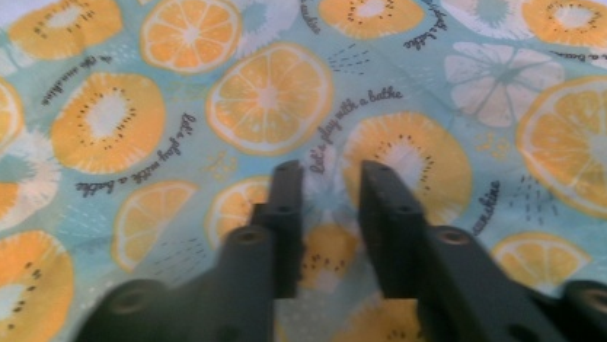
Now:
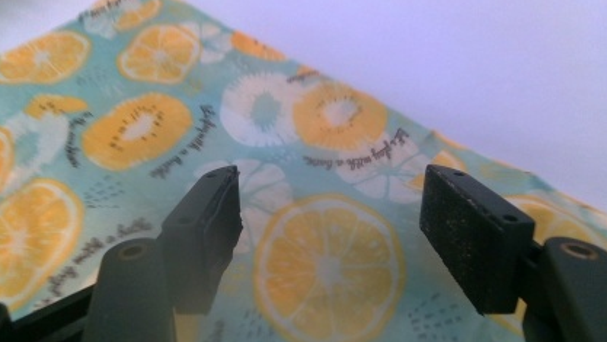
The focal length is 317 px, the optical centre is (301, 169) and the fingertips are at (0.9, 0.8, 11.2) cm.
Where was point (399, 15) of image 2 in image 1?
out of view
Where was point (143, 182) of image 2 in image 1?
[394, 52]
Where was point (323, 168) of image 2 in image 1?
[577, 60]
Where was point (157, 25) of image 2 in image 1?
out of view
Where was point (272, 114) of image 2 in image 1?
[500, 12]
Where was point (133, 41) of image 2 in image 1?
out of view
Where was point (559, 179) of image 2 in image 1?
out of view
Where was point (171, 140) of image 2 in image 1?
[413, 20]
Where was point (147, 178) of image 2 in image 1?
[400, 48]
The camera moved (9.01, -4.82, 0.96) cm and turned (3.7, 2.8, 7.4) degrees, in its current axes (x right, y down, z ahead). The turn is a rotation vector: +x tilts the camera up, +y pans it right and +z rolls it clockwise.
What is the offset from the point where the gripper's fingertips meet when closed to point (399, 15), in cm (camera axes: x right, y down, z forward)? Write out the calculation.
Match in image 1: out of view, so can't triangulate
Depth ≈ 18.6 cm
Right of the camera = (x - centre x) × depth / focal length = (399 - 301) × 18.6 / 317 = 5.8 cm
Down from the camera = (y - centre y) × depth / focal length = (15 - 169) × 18.6 / 317 = -9.0 cm
Offset = (right, down, depth) - fingertips = (5.8, -9.0, 18.6) - (0.9, 0.8, 11.2) = (4.9, -9.8, 7.4) cm
Would the fingertips close on that exact spot? no
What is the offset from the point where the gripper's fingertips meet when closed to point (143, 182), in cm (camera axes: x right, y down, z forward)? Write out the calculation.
Match in image 1: (394, 52)
Lens distortion: small
With the camera's turn undone = (394, 52) rotated by (-3.7, -2.8, -7.4) degrees = (362, 66)
Parallax in x = 362 - 143 = 219 px
Pixels from centre = 362 - 301 = 61 px
Depth = (focal length × move right - pixels from centre × move ahead) / parallax = (317 × 9.01 - 61 × 0.96) / 219 = (2856.17 - 58.56) / 219 = 2797.61 / 219 = 12.8 cm
Right of the camera = (x - centre x) × depth / focal length = (143 - 301) × 12.8 / 317 = -6.4 cm
Down from the camera = (y - centre y) × depth / focal length = (182 - 169) × 12.8 / 317 = 0.5 cm
Offset = (right, down, depth) - fingertips = (-6.4, 0.5, 12.8) - (0.9, 0.8, 11.2) = (-7.3, -0.3, 1.6) cm
Would the fingertips close on that exact spot? no
